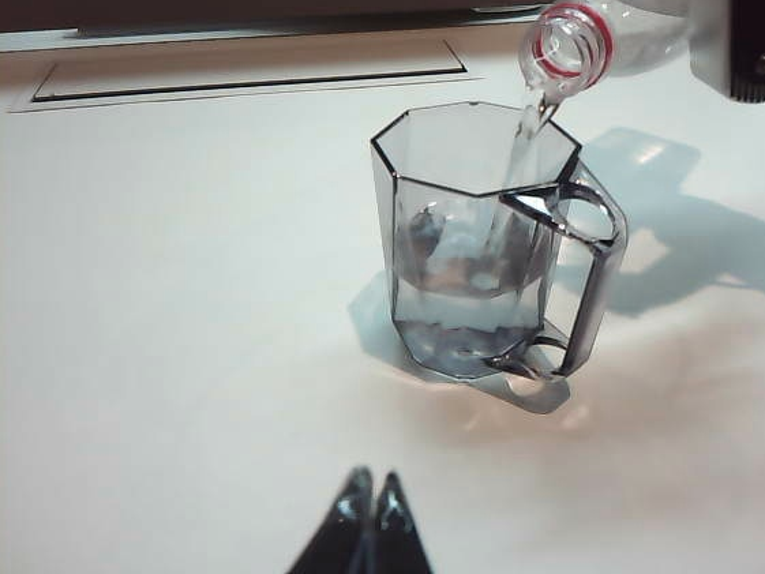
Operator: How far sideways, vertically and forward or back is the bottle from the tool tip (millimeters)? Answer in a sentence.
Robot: In gripper coordinates, the offset from the fingertips to the bottle is 79 mm right, 38 mm up and 202 mm forward.
